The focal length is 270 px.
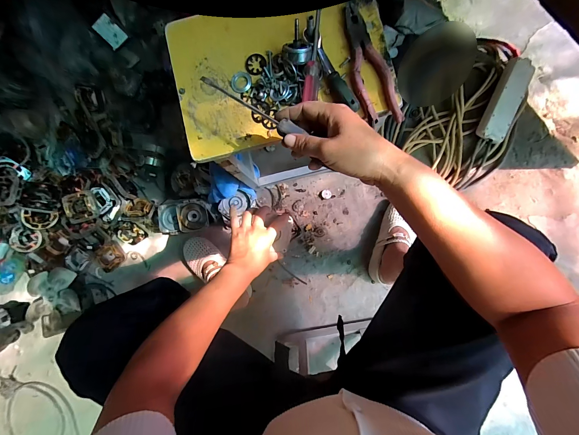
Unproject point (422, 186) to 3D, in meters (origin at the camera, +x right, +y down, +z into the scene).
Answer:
(0.130, -0.031, 0.270)

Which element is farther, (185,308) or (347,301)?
(347,301)

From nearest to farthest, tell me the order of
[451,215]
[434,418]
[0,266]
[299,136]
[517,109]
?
[451,215], [299,136], [434,418], [517,109], [0,266]

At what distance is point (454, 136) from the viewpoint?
2.575 ft

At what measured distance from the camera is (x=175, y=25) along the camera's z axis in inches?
17.07

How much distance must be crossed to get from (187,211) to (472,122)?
2.779 ft

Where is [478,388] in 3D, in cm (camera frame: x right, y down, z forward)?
(23.9, 21.7, 34.8)

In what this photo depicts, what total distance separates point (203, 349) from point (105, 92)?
931 mm

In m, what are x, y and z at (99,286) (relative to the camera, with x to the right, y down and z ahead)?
(-0.585, 0.213, 0.845)

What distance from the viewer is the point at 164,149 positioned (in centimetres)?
84.6

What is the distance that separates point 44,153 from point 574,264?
1628 mm

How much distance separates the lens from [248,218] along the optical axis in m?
0.521

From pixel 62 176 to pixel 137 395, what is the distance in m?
0.803

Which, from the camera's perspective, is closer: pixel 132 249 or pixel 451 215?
pixel 451 215

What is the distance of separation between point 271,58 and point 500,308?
44.1 centimetres

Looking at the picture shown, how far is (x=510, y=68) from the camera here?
0.744 metres

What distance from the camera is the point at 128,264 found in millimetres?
883

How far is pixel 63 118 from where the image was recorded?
925mm

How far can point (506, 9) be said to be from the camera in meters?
0.851

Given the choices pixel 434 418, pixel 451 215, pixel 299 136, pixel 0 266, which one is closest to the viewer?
pixel 451 215

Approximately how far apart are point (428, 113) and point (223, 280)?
2.442 ft

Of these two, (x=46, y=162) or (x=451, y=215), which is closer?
(x=451, y=215)

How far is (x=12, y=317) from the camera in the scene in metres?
0.808
